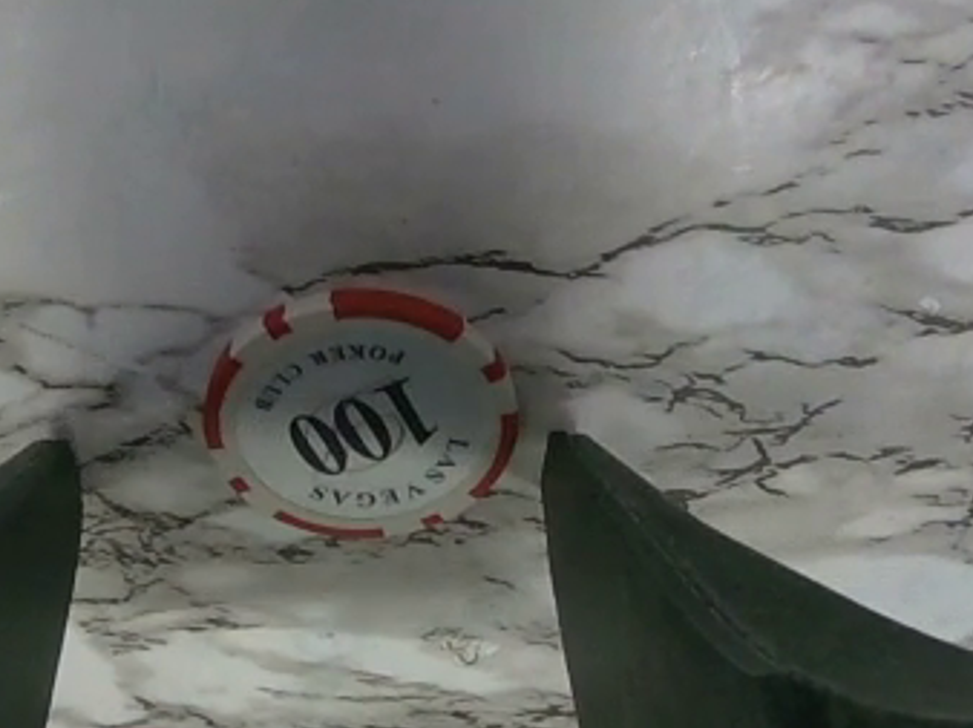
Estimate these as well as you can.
sensor-to-red-and-white chip @ (361,407) distance: 145 mm.
the red-and-white chip @ (361,407)_width: 40 mm.
